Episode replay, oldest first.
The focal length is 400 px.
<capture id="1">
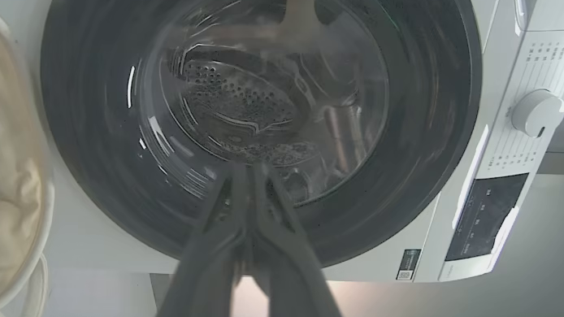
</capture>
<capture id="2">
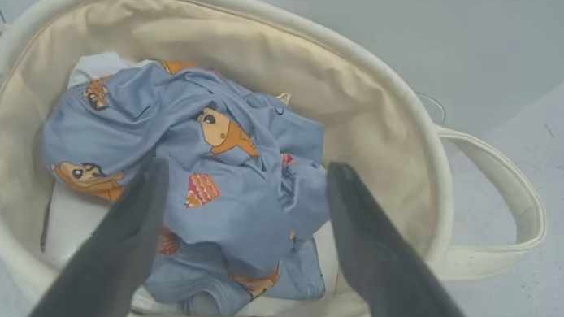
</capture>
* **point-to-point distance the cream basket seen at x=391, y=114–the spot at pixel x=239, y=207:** 15.9cm
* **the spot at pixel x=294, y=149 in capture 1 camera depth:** 54.2cm
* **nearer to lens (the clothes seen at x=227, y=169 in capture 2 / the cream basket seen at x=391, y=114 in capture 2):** the clothes
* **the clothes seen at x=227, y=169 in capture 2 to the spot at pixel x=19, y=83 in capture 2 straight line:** 14.8cm
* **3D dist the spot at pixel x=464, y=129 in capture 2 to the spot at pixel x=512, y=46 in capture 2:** 13.9cm
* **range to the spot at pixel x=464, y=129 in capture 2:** 47.1cm
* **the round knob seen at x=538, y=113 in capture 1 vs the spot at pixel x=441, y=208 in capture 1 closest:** the round knob seen at x=538, y=113 in capture 1
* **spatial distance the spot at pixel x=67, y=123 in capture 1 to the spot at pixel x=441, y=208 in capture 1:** 49.7cm
